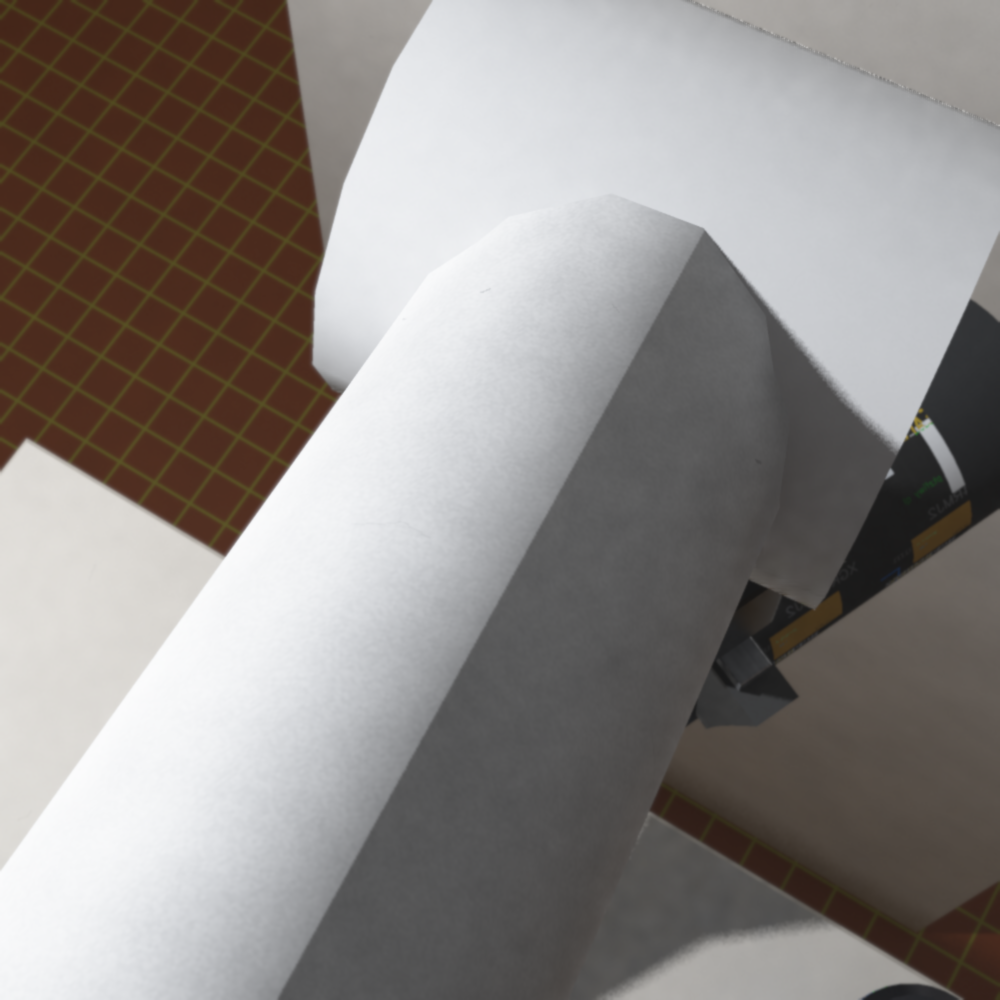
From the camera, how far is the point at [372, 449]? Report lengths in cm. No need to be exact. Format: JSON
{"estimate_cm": 26}
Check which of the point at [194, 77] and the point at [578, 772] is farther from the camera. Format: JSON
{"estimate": "point at [194, 77]"}
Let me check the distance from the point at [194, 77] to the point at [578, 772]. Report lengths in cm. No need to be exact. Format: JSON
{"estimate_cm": 167}
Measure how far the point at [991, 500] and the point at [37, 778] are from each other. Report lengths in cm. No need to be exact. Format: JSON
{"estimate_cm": 38}
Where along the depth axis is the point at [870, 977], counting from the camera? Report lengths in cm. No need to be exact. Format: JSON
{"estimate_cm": 69}
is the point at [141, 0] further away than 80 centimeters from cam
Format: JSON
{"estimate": true}
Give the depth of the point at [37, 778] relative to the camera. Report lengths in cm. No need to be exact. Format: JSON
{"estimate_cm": 71}
